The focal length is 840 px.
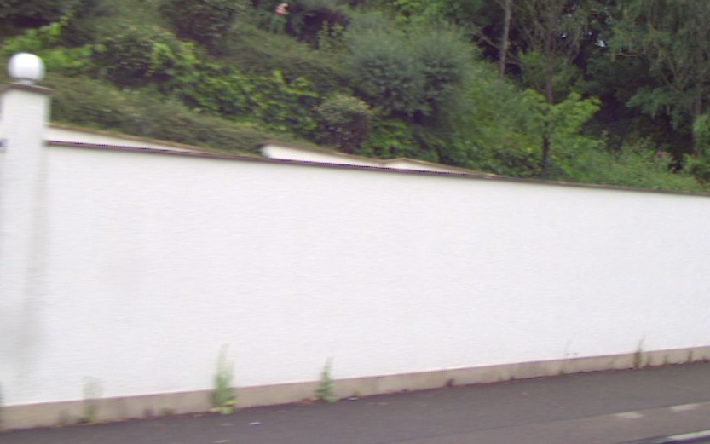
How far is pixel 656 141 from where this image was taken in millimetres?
15434

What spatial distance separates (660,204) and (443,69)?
376 cm

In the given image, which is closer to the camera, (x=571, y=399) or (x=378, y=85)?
(x=571, y=399)

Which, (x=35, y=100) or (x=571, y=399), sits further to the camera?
(x=571, y=399)

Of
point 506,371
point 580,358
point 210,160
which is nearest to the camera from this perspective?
point 210,160

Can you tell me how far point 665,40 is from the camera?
15.7 metres

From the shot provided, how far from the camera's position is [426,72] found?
13.6 meters

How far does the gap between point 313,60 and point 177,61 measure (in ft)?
9.43

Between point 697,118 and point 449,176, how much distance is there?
648 cm

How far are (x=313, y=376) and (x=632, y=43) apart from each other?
11.4 meters

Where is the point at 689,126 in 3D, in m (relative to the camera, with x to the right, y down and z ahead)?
(5.54, -1.54, 14.93)

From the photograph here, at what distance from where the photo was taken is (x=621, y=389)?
30.6 ft

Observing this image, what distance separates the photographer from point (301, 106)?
1332cm

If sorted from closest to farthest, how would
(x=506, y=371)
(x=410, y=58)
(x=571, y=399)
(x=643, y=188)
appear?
(x=571, y=399), (x=506, y=371), (x=643, y=188), (x=410, y=58)

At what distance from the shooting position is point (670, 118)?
16467 mm

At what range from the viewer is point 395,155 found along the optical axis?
11033 mm

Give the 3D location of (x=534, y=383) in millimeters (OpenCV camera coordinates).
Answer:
(1908, 1678, 9350)

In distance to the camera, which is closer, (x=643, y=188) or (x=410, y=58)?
(x=643, y=188)

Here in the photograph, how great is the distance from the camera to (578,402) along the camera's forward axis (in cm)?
845

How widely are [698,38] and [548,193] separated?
6424mm

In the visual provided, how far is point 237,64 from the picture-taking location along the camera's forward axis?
1269 centimetres

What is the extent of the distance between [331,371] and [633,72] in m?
11.2

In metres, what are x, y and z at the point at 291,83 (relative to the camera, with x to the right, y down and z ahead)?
(-1.02, -2.08, 13.15)
